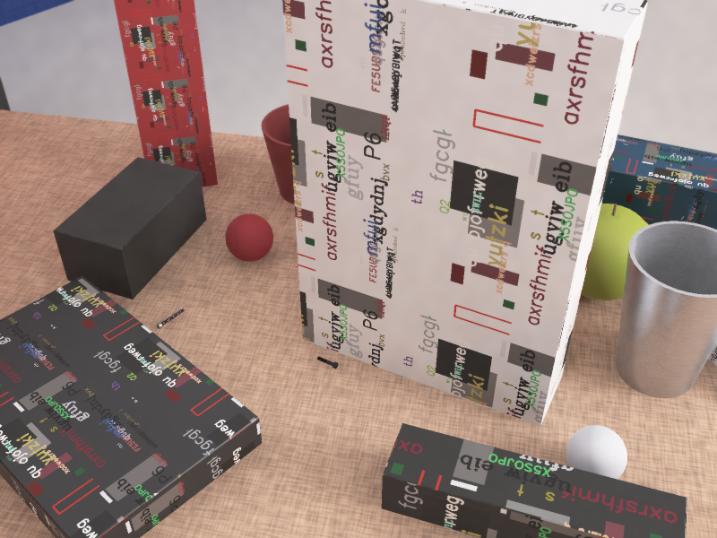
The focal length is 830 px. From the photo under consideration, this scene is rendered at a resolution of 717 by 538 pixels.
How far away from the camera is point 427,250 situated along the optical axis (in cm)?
55.5

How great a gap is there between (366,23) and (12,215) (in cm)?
48.1

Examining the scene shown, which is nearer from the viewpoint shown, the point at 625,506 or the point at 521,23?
the point at 521,23

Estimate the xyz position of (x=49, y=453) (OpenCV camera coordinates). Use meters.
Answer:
(-0.205, 0.122, 0.550)

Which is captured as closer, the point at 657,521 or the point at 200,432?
the point at 657,521

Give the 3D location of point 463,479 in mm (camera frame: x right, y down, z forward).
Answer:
(67, 133, 524)

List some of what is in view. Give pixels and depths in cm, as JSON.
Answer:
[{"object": "ball", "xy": [597, 451], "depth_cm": 54.2}, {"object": "box", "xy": [132, 226], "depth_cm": 69.8}]

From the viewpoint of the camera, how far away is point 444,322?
58.7 cm

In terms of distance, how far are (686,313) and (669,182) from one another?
0.619 ft

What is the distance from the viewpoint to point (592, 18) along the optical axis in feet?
1.418

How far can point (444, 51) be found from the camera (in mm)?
463

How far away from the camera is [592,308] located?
2.305ft

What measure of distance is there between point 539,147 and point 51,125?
0.656m

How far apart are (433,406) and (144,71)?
0.398m

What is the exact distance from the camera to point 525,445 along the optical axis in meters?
0.592

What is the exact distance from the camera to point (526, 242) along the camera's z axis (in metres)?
0.514

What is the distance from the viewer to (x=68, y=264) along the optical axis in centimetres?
71.6

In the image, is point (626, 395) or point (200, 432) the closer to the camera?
point (200, 432)
